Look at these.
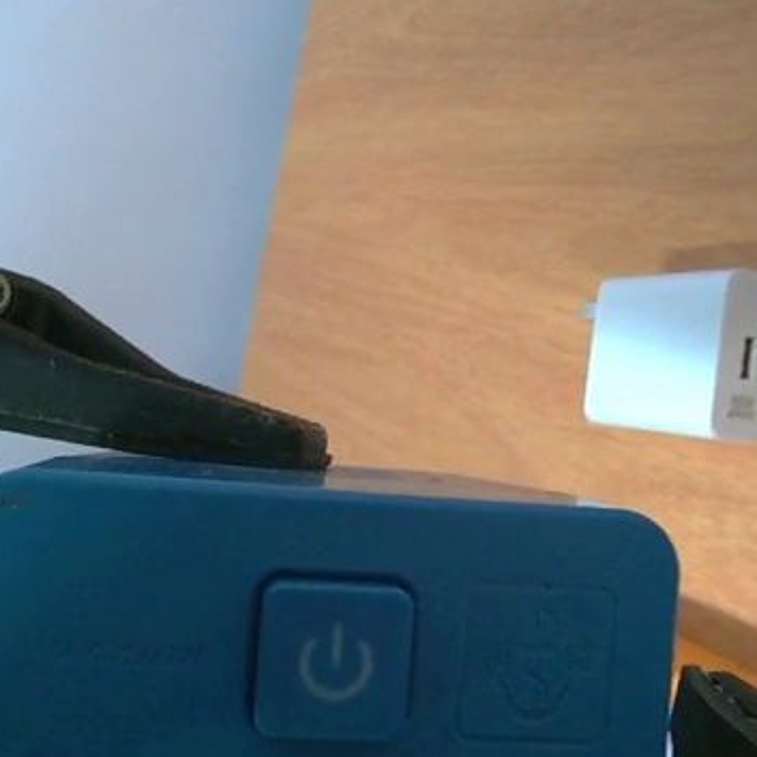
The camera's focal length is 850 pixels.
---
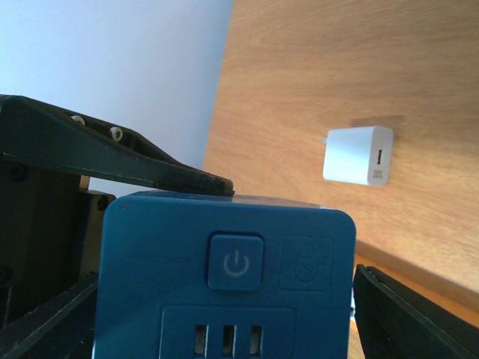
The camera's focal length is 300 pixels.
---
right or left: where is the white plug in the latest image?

right

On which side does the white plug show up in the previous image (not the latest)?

right

